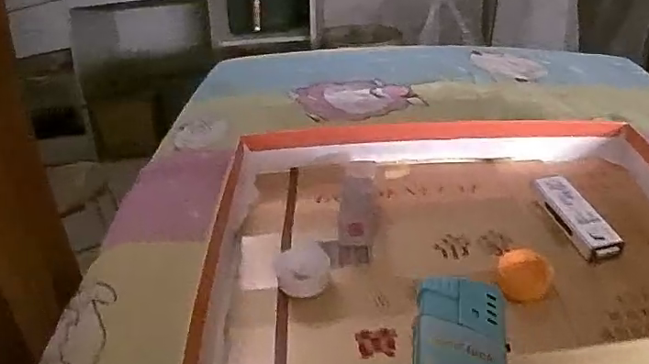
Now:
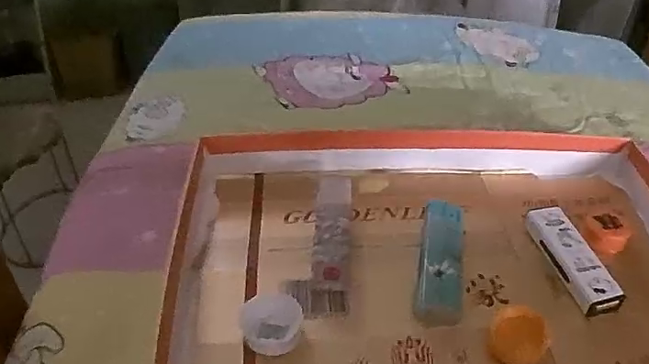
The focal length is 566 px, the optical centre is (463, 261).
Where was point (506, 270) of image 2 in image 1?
[513, 227]
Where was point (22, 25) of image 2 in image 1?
[62, 90]
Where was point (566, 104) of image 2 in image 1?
[572, 108]
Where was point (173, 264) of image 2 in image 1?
[218, 224]
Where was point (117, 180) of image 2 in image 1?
[166, 178]
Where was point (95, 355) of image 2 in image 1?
[144, 303]
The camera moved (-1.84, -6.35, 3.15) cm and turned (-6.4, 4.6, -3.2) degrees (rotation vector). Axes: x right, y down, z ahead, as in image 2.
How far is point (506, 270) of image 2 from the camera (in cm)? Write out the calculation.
Same point in image 1: (513, 227)
Lens distortion: small
Without the rotation = (513, 227) rotated by (6.4, -4.6, 3.2) degrees = (471, 165)
Parallax in y = 165 − 270 = -105 px
Pixels from centre = 165 − 261 = -96 px
Depth = (focal length × move down − pixels from centre × move ahead) / parallax = (566 × (-6.35) − (-96) × 3.15) / (-105) = (-3594.1 − (-302.4)) / (-105) = -3291.7 / (-105) = 31.3 cm
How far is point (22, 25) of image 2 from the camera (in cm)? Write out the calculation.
Same point in image 1: (62, 90)
Lens distortion: too large to triangulate
Depth by eye ≈ 132.2 cm
